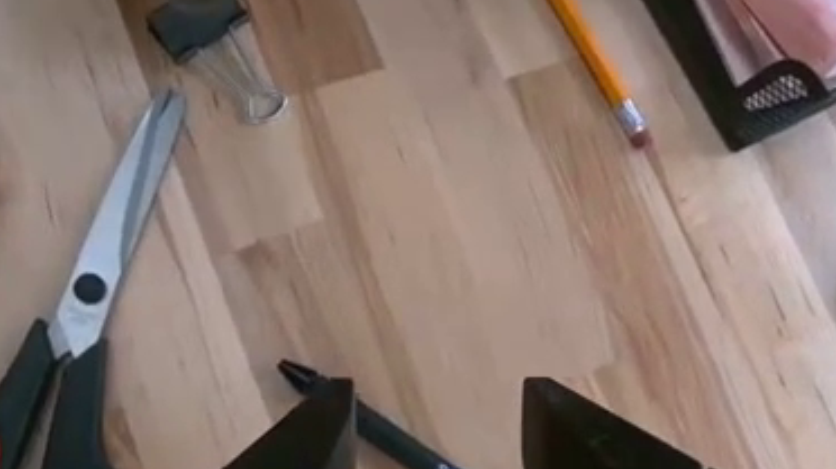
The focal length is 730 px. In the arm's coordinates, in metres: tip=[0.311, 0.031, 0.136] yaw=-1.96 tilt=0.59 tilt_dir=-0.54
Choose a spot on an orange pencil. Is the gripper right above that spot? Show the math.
Orange pencil: pixel (569, 12)
Where the gripper would land: (368, 427)
Offset right in the picture ≈ 0.082 m
Offset up in the picture ≈ 0.167 m
Picture right, in the arm's axes = (cos(yaw), sin(yaw)) = (cos(-1.96), sin(-1.96)) = (-0.379, -0.925)
Picture up, in the arm's axes = (-sin(yaw), cos(yaw)) = (0.925, -0.379)
Move = offset right × picture right + offset up × picture up = 0.082 × (-0.379, -0.925) + 0.167 × (0.925, -0.379) = (0.123, -0.139) m
New position = tip + move = (0.311, 0.031) + (0.123, -0.139) = (0.434, -0.108) m
Distance to move = √(0.123² + (-0.139)²) = 0.186 m
Lined up (within 0.02 m)? 0.186 ≥ 0.02, so no
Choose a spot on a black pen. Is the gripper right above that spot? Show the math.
Black pen: pixel (423, 461)
Where the gripper would land: (368, 427)
Offset right in the picture ≈ 0.018 m
Offset up in the picture ≈ -0.011 m
Picture right, in the arm's axes = (cos(yaw), sin(yaw)) = (cos(-1.96), sin(-1.96)) = (-0.379, -0.925)
Picture up, in the arm's axes = (-sin(yaw), cos(yaw)) = (0.925, -0.379)
Move = offset right × picture right + offset up × picture up = 0.018 × (-0.379, -0.925) + (-0.011) × (0.925, -0.379) = (-0.017, -0.012) m
New position = tip + move = (0.311, 0.031) + (-0.017, -0.012) = (0.294, 0.019) m
Distance to move = √((-0.017)² + (-0.012)²) = 0.021 m
Lined up (within 0.02 m)? 0.021 ≥ 0.02, so no
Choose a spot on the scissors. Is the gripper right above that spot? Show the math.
Scissors: pixel (64, 346)
Where the gripper would land: (368, 427)
Offset right in the picture ≈ -0.102 m
Offset up in the picture ≈ 0.026 m
Picture right, in the arm's axes = (cos(yaw), sin(yaw)) = (cos(-1.96), sin(-1.96)) = (-0.379, -0.925)
Picture up, in the arm's axes = (-sin(yaw), cos(yaw)) = (0.925, -0.379)
Move = offset right × picture right + offset up × picture up = -0.102 × (-0.379, -0.925) + 0.026 × (0.925, -0.379) = (0.063, 0.084) m
New position = tip + move = (0.311, 0.031) + (0.063, 0.084) = (0.374, 0.115) m
Distance to move = √(0.063² + 0.084²) = 0.105 m
Lined up (within 0.02 m)? 0.105 ≥ 0.02, so no
